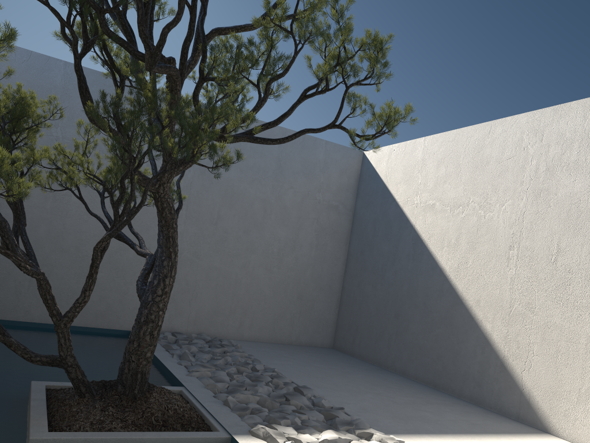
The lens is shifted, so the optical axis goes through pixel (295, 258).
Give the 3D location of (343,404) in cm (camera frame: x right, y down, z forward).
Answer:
(37, 113, 395)

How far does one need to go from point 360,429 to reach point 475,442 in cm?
85

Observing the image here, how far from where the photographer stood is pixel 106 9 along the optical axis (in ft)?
6.88

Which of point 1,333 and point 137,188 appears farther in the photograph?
point 137,188

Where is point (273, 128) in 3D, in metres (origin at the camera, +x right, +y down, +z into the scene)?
(-0.27, -1.65, 6.46)

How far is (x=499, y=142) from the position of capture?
16.3 ft

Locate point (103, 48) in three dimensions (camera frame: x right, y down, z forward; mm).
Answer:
(-993, -1089, 2642)

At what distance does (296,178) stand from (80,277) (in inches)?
113

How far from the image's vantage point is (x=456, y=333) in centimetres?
508

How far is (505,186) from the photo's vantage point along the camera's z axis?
4.83 metres

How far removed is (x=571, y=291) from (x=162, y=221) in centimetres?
322

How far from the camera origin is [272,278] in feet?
21.5

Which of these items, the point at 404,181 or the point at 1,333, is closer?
the point at 1,333

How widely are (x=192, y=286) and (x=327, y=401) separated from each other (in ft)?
8.93

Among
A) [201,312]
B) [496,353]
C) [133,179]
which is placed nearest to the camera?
[133,179]

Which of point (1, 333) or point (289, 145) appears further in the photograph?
point (289, 145)

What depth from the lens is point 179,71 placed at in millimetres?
2522

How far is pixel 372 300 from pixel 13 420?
4.46 metres

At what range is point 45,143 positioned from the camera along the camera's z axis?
17.4 ft

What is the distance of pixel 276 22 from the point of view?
2269 millimetres

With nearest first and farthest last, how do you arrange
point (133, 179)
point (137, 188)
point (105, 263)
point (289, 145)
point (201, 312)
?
point (133, 179)
point (137, 188)
point (105, 263)
point (201, 312)
point (289, 145)

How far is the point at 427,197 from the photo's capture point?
5773 mm

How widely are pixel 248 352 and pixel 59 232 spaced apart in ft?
7.81
